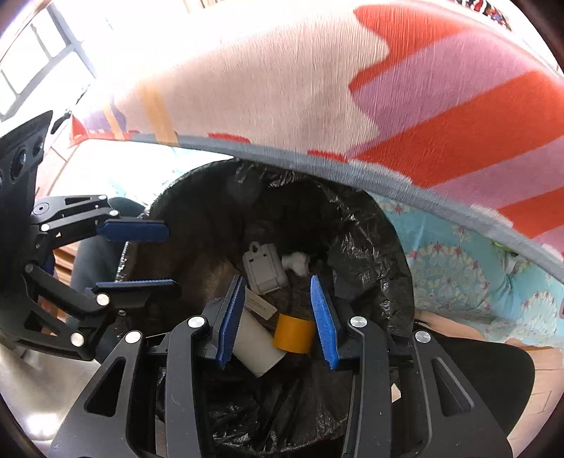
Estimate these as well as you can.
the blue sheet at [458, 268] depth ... 8.6 inches
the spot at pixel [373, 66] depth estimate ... 1.7 inches
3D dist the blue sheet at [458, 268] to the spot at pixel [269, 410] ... 11.1 inches
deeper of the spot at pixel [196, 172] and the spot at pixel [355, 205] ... The spot at pixel [196, 172]
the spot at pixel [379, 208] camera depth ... 4.8 inches
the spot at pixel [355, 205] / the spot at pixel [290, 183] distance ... 1.8 inches
